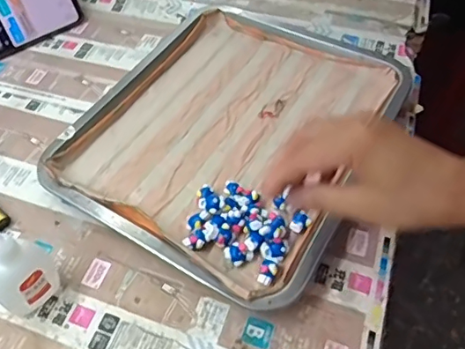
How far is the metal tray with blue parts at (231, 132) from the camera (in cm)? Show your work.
Opposite edges: (55, 139), (313, 276)
Real size ≈ 28.8 cm
Size in the image = √((313 − 55)² + (276 − 139)²) = 292 px
Focal length ≈ 510 px
Depth = focal length × real size / size in the image = 510 × 28.8 / 292 = 50.3 cm
